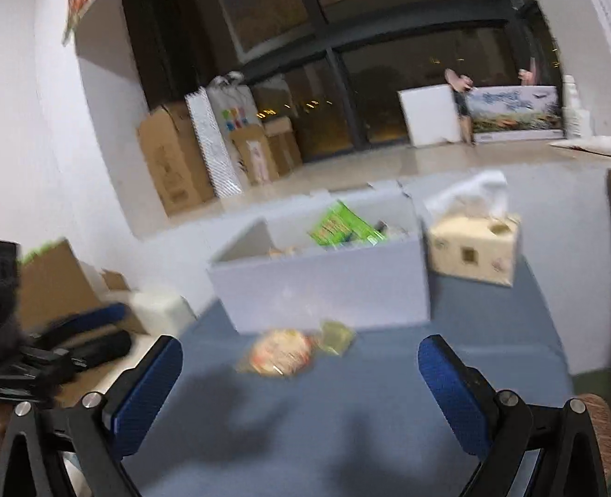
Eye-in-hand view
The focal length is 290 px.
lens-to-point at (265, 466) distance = 20.8 centimeters.
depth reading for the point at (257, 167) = 96.8 centimeters.
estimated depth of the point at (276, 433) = 24.3 centimeters.
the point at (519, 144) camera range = 54.1 centimeters.
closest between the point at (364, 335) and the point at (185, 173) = The point at (364, 335).
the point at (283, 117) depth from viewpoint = 107.4 centimeters.
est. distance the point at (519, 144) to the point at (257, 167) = 83.3 centimeters.
